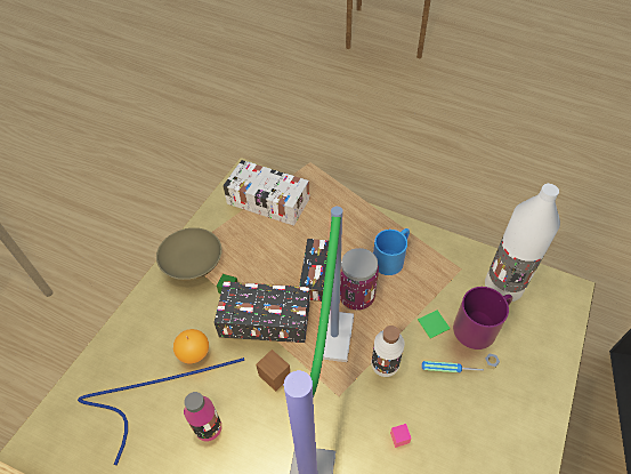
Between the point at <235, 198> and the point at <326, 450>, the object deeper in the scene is the point at <235, 198>.
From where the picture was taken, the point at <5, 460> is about 97.3 centimeters away.
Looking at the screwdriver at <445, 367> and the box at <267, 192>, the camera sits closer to the screwdriver.
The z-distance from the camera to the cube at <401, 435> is 94.5 centimeters.
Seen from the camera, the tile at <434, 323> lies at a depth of 110.6 centimeters.
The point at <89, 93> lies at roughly 265.7 centimeters from the camera.
